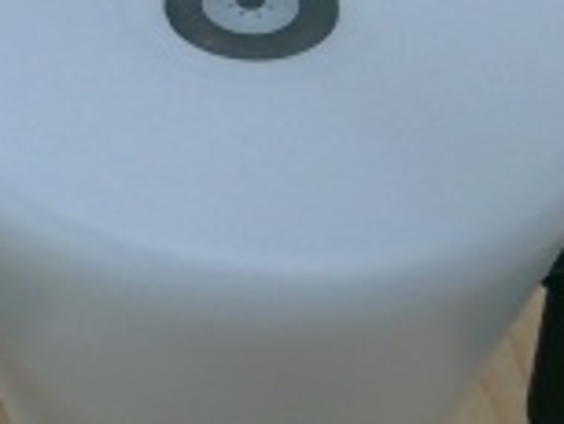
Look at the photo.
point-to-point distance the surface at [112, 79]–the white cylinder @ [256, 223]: 2.0 cm.
